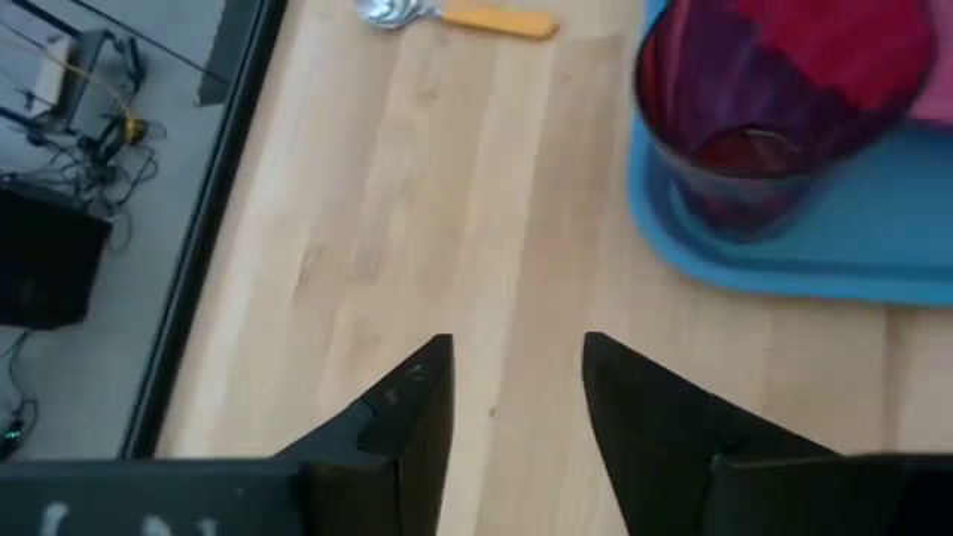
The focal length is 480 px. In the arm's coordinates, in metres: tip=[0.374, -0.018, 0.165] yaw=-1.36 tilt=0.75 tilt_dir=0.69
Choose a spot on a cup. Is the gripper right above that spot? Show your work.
Cup: pixel (745, 136)
Where the gripper would land: (628, 396)
Offset right in the image ≈ 0.074 m
Offset up in the image ≈ 0.131 m
Image right, in the arm's axes = (cos(yaw), sin(yaw)) = (cos(-1.36), sin(-1.36)) = (0.209, -0.978)
Image up, in the arm's axes = (-sin(yaw), cos(yaw)) = (0.978, 0.209)
Move = offset right × image right + offset up × image up = 0.074 × (0.209, -0.978) + 0.131 × (0.978, 0.209) = (0.144, -0.045) m
Target = tip + move = (0.374, -0.018) + (0.144, -0.045) = (0.518, -0.063) m
Length of the move = √(0.144² + (-0.045)²) = 0.151 m
Lined up (within 0.02 m)? 0.151 ≥ 0.02, so no
